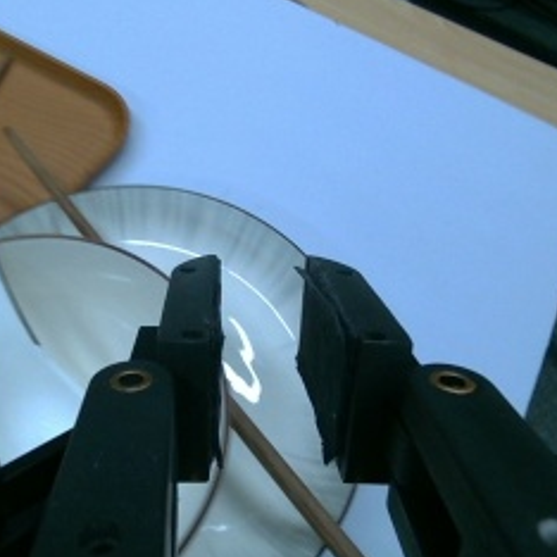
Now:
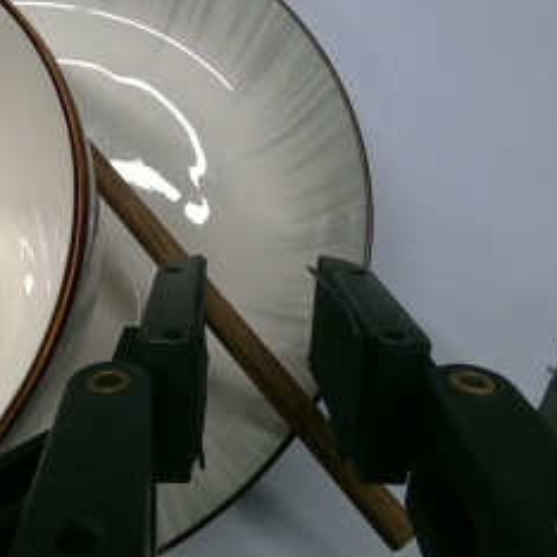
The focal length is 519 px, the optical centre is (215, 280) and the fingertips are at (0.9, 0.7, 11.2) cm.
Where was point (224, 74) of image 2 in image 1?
[264, 294]
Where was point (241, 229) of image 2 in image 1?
[281, 399]
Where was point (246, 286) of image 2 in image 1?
[286, 438]
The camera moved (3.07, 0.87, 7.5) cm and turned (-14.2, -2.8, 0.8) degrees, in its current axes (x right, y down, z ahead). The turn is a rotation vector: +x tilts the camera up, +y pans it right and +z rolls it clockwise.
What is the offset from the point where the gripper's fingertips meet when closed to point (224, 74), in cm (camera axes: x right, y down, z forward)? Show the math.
In image 1: (264, 294)
Lens distortion: small
Without the rotation = (264, 294) rotated by (14.2, 2.8, -0.8) degrees = (291, 162)
Parallax in y = 162 - 74 = 88 px
Pixels from centre = 162 - 280 = -118 px
Depth = (focal length * move down - pixels from centre * move ahead) / parallax = (519 * 0.87 - (-118) * 7.5) / 88 = (451.53 - (-885)) / 88 = 1336.53 / 88 = 15.2 cm
Right of the camera = (x - centre x) * depth / focal length = (224 - 215) * 15.2 / 519 = 0.3 cm
Down from the camera = (y - centre y) * depth / focal length = (74 - 280) * 15.2 / 519 = -6.0 cm
Offset = (right, down, depth) - fingertips = (0.3, -6.0, 15.2) - (0.9, 0.7, 11.2) = (-0.6, -6.7, 4.0) cm
Between the fingers? no
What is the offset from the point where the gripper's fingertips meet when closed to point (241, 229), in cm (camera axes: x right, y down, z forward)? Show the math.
In image 1: (281, 399)
Lens distortion: small
Without the rotation = (281, 399) rotated by (14.2, 2.8, -0.8) degrees = (306, 268)
Parallax in x = 306 - 241 = 65 px
Pixels from centre = 306 - 215 = 91 px
Depth = (focal length * move right - pixels from centre * move ahead) / parallax = (519 * 3.07 - 91 * 7.5) / 65 = (1593.33 - 682.5) / 65 = 910.83 / 65 = 14.0 cm
Right of the camera = (x - centre x) * depth / focal length = (241 - 215) * 14.0 / 519 = 0.7 cm
Down from the camera = (y - centre y) * depth / focal length = (229 - 280) * 14.0 / 519 = -1.4 cm
Offset = (right, down, depth) - fingertips = (0.7, -1.4, 14.0) - (0.9, 0.7, 11.2) = (-0.2, -2.1, 2.8) cm
Between the fingers? no
